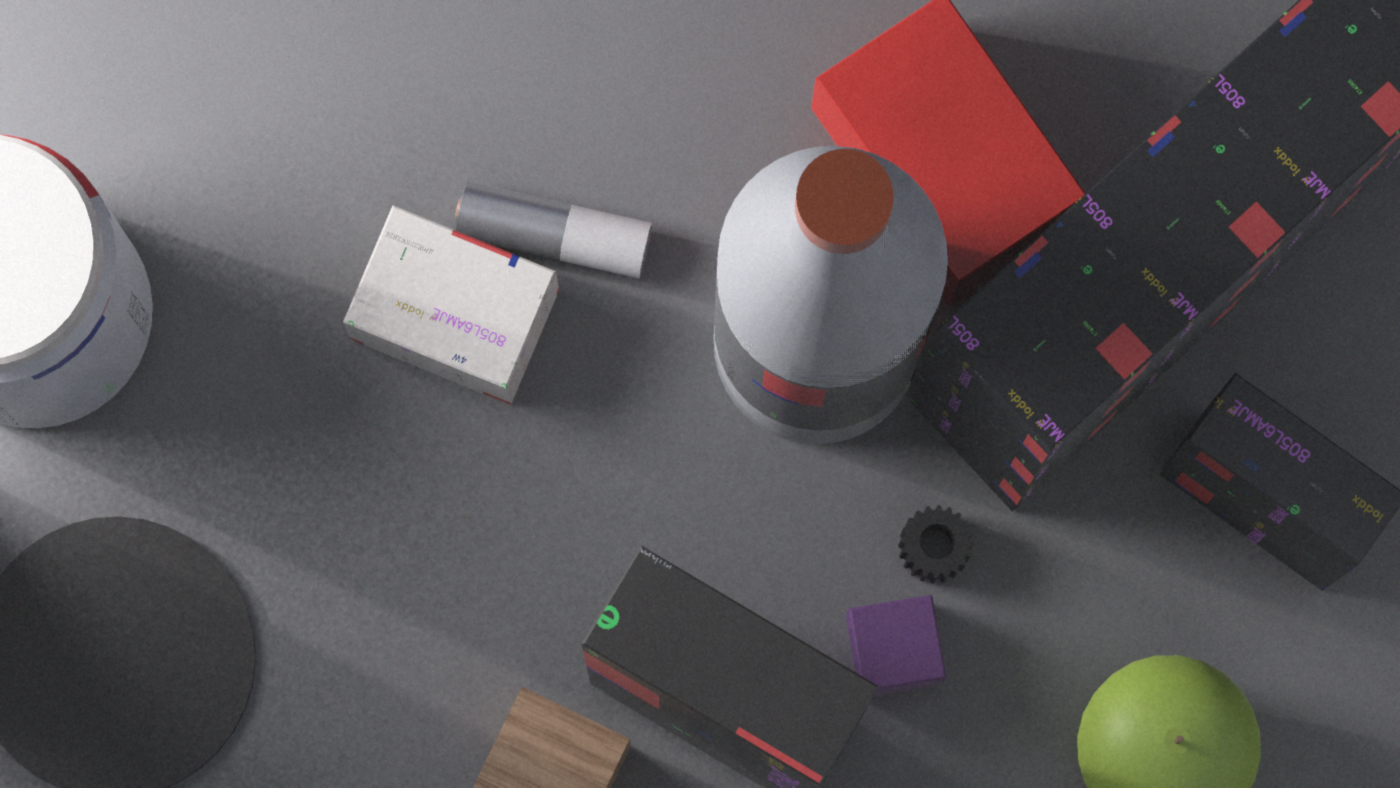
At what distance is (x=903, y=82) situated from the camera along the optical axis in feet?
5.68

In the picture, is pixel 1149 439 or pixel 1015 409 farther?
pixel 1149 439

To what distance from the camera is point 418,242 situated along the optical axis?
5.692 ft

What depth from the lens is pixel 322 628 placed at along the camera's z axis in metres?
1.76

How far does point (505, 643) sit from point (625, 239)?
15.4cm

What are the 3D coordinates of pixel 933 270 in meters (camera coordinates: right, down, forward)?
(0.077, -0.041, 1.579)

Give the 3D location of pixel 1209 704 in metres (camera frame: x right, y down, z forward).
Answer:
(0.180, 0.110, 1.701)

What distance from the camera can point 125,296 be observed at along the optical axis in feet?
5.54

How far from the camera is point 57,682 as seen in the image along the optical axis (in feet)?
5.75

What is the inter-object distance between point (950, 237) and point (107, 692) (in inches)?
13.70

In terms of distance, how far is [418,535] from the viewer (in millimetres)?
1765

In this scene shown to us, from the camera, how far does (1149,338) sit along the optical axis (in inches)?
62.83

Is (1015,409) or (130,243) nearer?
(1015,409)

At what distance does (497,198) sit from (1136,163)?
0.888 ft

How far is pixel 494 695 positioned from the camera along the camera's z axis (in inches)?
69.16

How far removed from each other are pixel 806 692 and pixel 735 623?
33mm

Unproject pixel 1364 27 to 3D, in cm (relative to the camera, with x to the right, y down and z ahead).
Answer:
(22.2, -12.3, 161.1)

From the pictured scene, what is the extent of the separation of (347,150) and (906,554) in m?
0.26

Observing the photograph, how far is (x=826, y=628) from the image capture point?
176.1 centimetres

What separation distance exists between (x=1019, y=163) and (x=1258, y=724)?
0.22m
